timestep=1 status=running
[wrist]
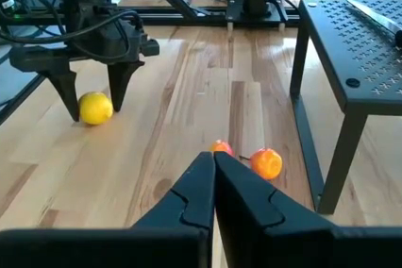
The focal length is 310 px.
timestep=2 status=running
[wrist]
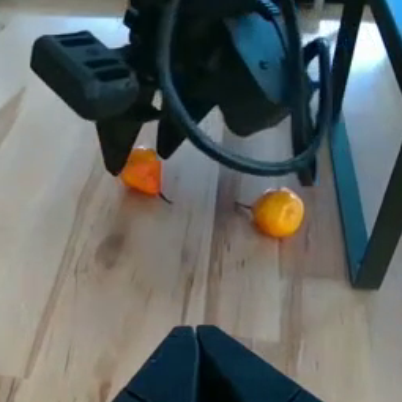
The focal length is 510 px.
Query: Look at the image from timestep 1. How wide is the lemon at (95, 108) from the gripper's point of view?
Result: Maybe 42 millimeters.
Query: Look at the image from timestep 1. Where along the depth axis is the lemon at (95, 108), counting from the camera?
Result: Looks like 397 millimeters.
